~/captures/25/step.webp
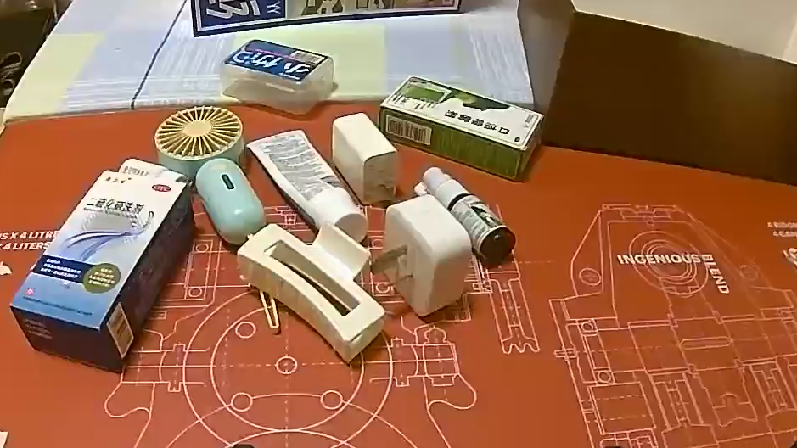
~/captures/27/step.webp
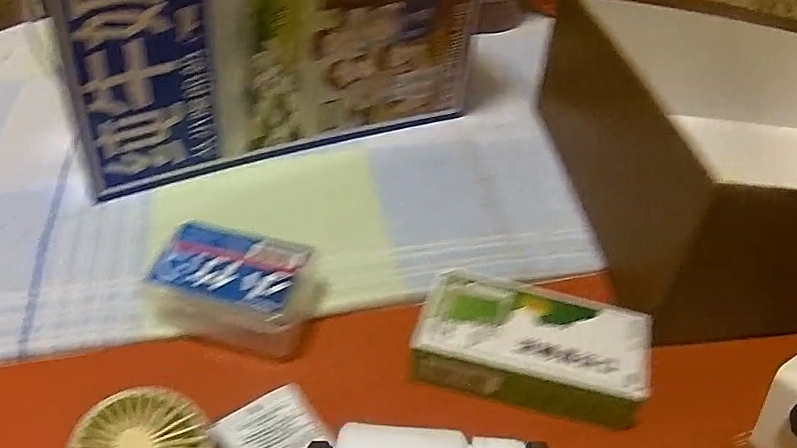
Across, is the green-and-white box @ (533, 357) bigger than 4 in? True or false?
False

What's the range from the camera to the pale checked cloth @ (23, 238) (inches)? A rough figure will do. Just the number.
14

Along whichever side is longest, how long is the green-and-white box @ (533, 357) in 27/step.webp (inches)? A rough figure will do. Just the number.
5

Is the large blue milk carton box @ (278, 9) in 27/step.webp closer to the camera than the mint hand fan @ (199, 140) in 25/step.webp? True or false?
True

